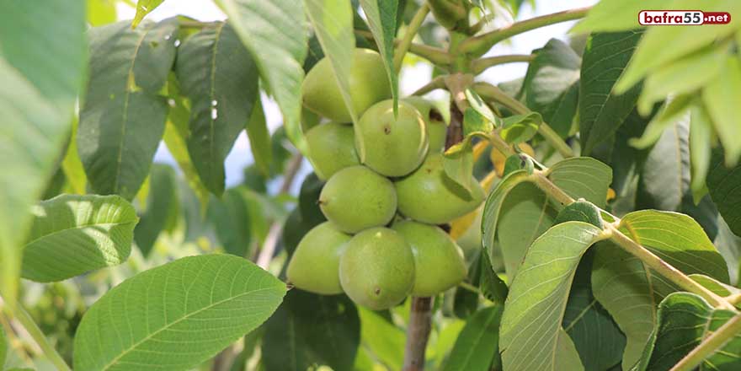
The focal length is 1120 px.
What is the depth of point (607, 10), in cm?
40.0
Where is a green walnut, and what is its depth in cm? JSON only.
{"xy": [359, 86], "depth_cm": 60.4}
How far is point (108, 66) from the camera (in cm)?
64.5
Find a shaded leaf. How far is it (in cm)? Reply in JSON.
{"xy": [125, 103], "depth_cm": 63.3}
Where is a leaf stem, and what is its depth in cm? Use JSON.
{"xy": [518, 29], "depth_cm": 64.3}
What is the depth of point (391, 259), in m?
0.595
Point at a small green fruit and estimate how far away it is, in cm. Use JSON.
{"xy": [435, 194], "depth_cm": 61.8}
